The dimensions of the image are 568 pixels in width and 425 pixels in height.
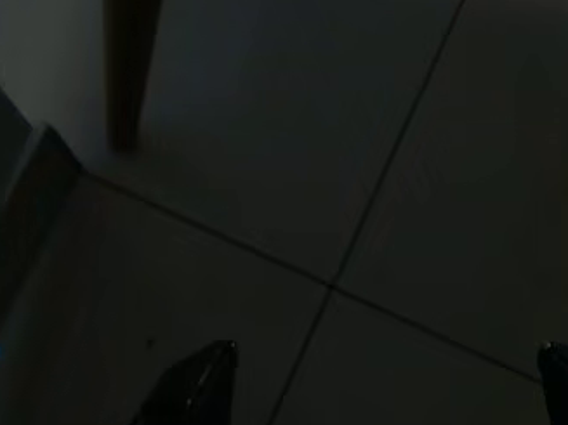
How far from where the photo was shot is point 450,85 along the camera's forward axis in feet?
2.51

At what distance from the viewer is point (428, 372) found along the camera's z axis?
66.5 centimetres

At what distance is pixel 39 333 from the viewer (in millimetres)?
672

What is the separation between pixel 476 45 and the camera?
785mm

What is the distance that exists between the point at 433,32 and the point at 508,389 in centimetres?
39.9

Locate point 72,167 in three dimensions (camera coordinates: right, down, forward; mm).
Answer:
(-202, -42, 699)

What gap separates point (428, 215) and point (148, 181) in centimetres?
28.5

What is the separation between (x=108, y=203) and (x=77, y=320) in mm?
118

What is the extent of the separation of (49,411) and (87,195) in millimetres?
212

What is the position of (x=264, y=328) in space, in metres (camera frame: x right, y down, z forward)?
(-0.017, 0.114, 0.677)

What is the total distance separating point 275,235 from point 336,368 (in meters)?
0.15

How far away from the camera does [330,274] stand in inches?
27.29

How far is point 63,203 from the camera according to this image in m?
0.71

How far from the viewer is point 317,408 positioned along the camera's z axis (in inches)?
25.74

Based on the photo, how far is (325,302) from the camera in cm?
68.5

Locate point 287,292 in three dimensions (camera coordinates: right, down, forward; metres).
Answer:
(0.005, 0.079, 0.688)

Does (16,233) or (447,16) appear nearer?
(16,233)

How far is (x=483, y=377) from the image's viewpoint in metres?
0.67

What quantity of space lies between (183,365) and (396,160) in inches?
25.62
